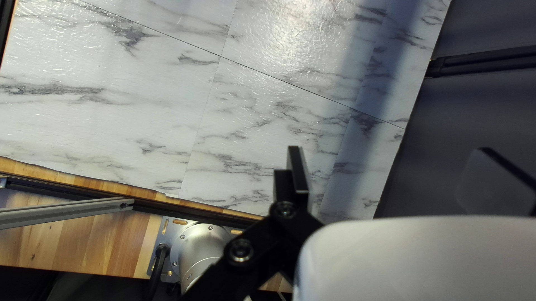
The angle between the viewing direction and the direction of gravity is 22°.
